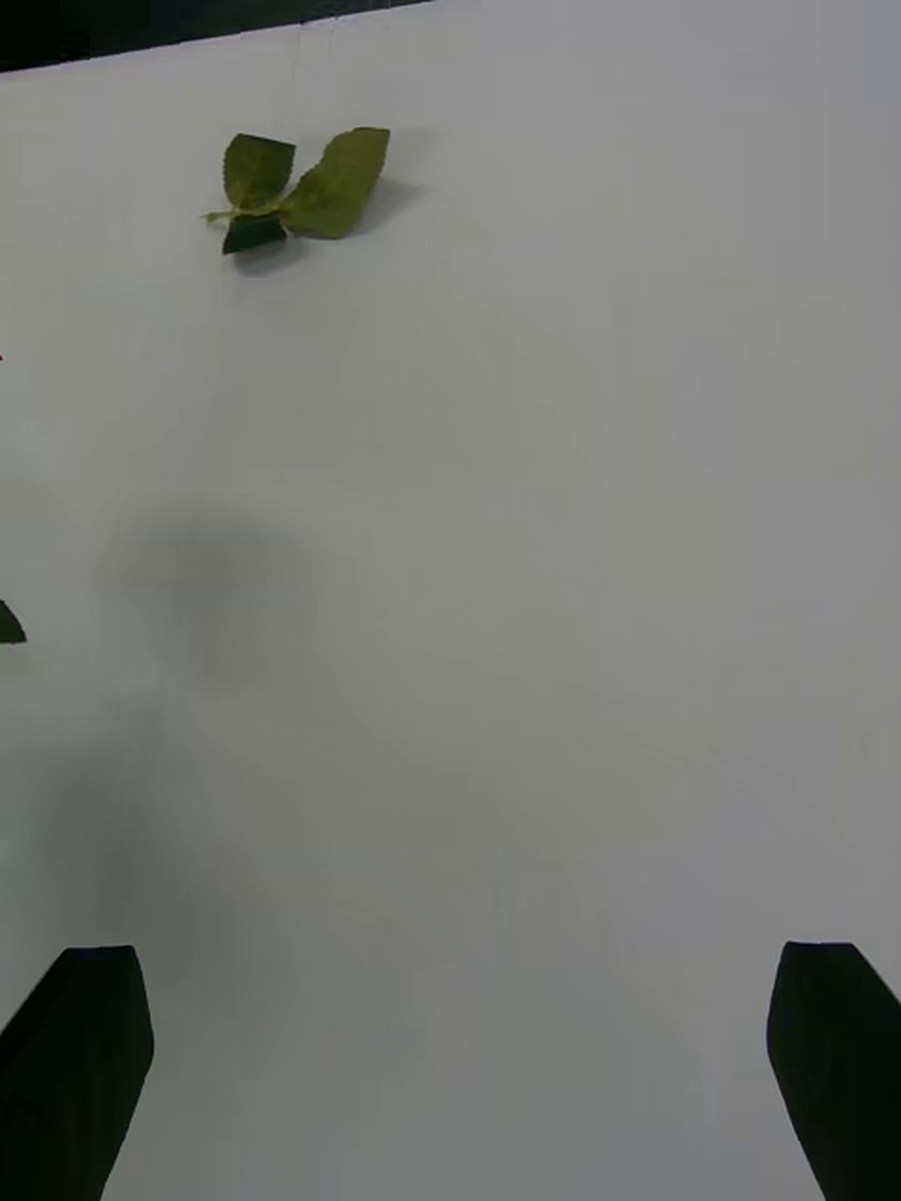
I'm curious how long the big leaf seen at (338,190) is.

about 6.6cm

From where this photo was taken, how far away is the big leaf seen at (338,190)?

about 35.8cm

